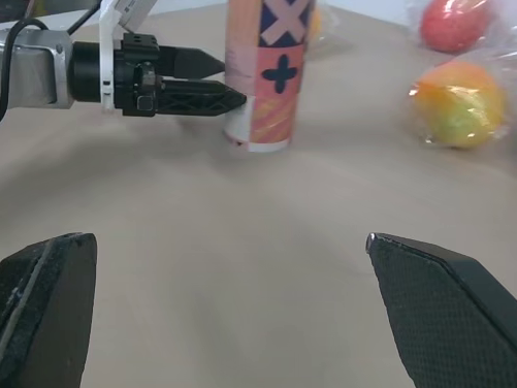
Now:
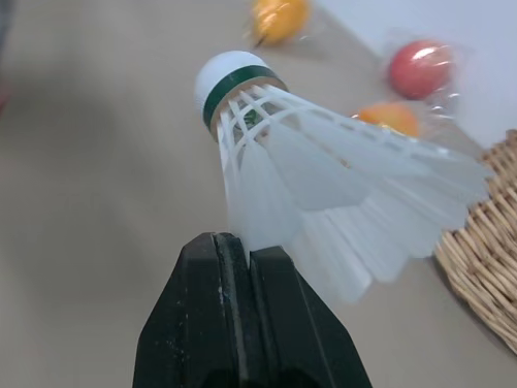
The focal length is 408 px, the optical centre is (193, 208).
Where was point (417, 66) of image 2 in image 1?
[453, 17]
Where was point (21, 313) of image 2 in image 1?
out of view
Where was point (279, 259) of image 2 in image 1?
on the gripper
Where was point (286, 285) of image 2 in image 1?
on the gripper
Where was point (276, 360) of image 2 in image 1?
on the gripper
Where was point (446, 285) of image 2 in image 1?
out of view
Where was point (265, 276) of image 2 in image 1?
on the gripper
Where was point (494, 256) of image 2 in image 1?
out of view
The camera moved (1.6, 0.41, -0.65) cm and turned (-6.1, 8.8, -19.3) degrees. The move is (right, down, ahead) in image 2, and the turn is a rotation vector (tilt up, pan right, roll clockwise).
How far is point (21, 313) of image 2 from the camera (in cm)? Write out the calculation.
Same point in image 1: out of view, so can't triangulate
Estimated depth ≈ 19.0 cm
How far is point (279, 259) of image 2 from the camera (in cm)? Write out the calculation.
Same point in image 1: it moves with the camera, so can't triangulate
Estimated depth ≈ 7.5 cm
